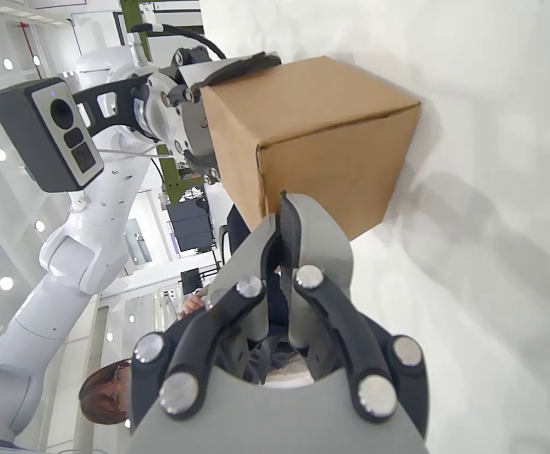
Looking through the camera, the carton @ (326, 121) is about 10.2cm away.
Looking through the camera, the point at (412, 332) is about 17.2cm away.
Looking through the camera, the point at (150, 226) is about 608.8cm away.
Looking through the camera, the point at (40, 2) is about 477.9cm away.
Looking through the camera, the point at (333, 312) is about 7.0cm away.
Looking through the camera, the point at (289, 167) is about 10.6cm away.
